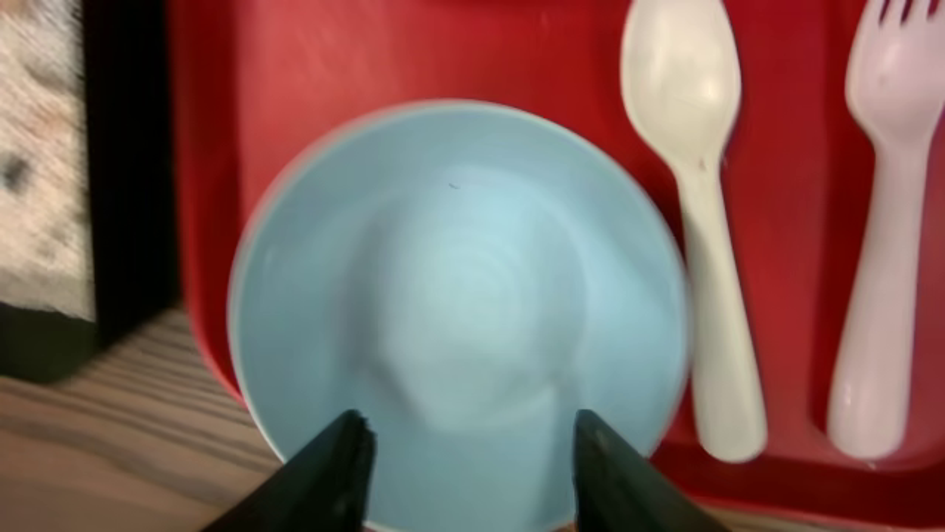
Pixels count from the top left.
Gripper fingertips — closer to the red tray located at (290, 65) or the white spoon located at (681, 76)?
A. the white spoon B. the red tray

A

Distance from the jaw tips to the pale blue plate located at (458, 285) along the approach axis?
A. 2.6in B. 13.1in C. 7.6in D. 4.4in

A

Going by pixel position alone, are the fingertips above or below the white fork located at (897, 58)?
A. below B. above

A

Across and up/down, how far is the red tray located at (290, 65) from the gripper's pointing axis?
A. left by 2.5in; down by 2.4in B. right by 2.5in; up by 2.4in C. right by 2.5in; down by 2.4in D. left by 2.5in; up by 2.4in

D

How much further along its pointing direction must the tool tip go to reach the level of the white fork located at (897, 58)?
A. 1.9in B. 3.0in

B

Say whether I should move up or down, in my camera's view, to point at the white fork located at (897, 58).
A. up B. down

A

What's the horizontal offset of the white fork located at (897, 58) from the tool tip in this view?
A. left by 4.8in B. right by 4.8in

B

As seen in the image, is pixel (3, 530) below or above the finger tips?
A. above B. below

B

